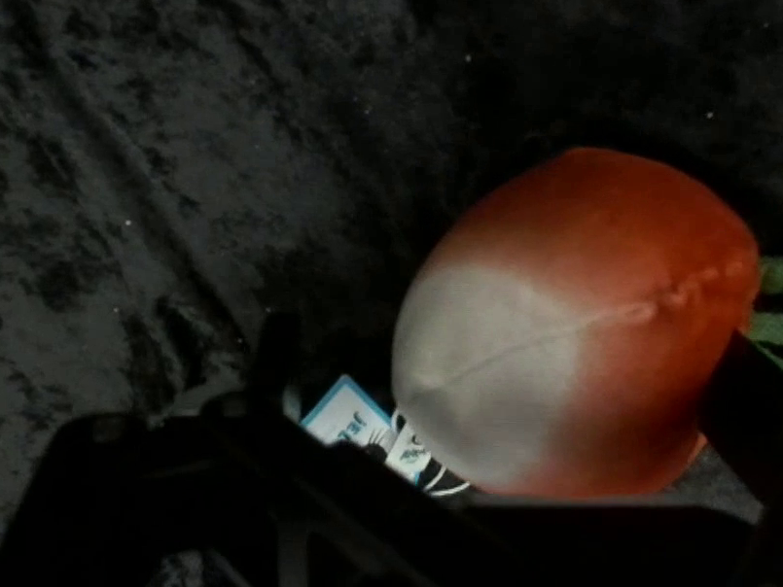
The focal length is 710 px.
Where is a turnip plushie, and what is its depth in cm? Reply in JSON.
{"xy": [587, 316], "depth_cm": 13.2}
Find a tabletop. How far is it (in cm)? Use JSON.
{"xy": [23, 208], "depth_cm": 18.6}
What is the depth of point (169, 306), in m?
0.195
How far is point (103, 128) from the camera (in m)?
0.176
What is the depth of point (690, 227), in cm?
13.6
